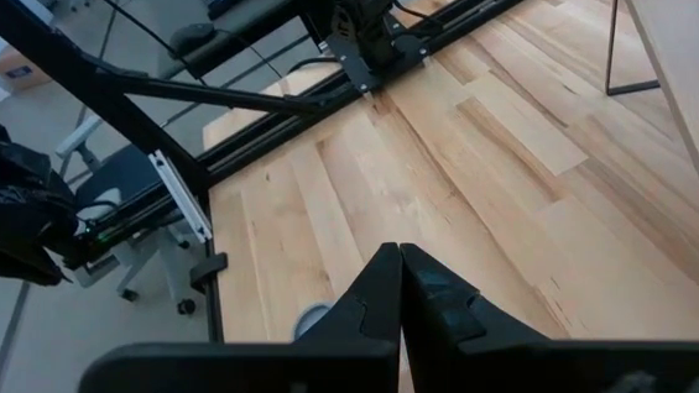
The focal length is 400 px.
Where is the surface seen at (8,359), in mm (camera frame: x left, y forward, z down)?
(1691, 2058, 806)

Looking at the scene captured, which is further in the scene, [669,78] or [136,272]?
[136,272]

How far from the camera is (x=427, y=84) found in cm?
60.1

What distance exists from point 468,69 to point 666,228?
0.336 meters

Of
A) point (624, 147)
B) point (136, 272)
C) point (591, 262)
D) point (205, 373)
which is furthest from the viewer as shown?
point (136, 272)

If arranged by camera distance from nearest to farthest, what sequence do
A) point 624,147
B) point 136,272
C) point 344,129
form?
1. point 624,147
2. point 344,129
3. point 136,272

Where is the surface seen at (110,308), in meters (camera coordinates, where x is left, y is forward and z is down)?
(1.133, 1.949, 0.531)

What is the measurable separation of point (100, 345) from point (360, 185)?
1841 mm

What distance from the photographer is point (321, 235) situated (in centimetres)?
52.2

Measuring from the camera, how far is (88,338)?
6.218ft

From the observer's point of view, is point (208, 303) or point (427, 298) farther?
point (208, 303)

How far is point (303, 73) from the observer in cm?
76.4

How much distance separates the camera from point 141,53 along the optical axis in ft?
10.812

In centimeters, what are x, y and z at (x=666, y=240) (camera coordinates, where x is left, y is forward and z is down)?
(-28.3, 34.4, 3.9)

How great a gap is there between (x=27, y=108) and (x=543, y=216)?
534.0 centimetres

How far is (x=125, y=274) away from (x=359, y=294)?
2270 millimetres

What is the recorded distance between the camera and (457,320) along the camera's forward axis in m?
0.065

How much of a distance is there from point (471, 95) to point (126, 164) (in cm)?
156.8

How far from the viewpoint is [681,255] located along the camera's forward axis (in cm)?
33.3

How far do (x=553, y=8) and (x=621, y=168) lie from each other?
1.022ft

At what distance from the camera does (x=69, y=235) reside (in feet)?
2.264

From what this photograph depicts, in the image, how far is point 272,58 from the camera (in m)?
2.369

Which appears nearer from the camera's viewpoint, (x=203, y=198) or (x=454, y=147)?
(x=454, y=147)
